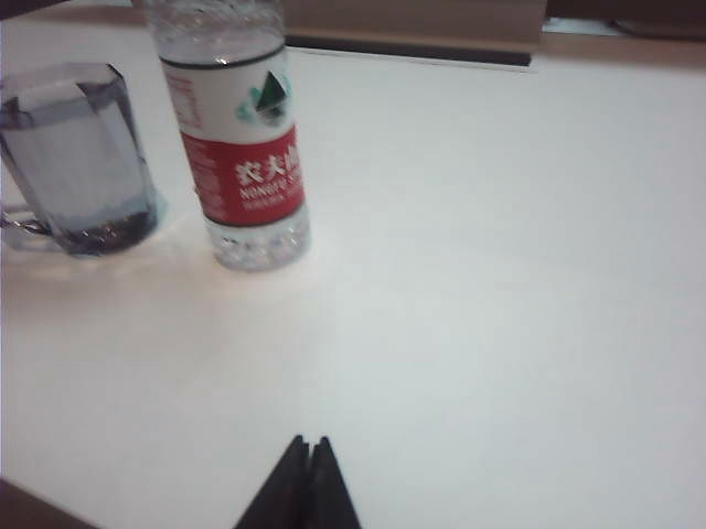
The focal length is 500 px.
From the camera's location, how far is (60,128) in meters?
0.268

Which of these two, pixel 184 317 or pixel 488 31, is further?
pixel 488 31

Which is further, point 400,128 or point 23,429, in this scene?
point 400,128

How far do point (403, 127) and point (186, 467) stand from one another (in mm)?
343

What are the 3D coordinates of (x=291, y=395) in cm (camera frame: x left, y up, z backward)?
(3.2, -6.2, -23.5)

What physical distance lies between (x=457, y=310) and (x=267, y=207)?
0.387 ft

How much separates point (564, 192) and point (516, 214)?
4.7cm

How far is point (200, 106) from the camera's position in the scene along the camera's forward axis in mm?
237

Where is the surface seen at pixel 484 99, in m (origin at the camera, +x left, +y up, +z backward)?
(-0.124, 0.161, -0.496)

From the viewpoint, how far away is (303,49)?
0.654m

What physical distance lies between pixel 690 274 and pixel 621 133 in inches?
7.21

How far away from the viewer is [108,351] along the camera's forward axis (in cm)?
26.4

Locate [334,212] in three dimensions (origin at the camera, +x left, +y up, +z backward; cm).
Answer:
(1.7, 3.6, -35.3)

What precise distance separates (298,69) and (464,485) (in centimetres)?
51.8

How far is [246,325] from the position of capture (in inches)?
10.69

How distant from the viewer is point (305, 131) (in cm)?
46.1

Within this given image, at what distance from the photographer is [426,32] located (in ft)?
2.178

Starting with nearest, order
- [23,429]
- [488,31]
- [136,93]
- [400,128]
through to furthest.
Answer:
[23,429], [400,128], [136,93], [488,31]

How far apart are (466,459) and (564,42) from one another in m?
0.577

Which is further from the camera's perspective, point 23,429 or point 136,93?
point 136,93

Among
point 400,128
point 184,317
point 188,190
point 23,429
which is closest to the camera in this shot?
point 23,429

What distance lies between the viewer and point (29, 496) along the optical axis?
204 mm

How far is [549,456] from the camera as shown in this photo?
0.205 metres
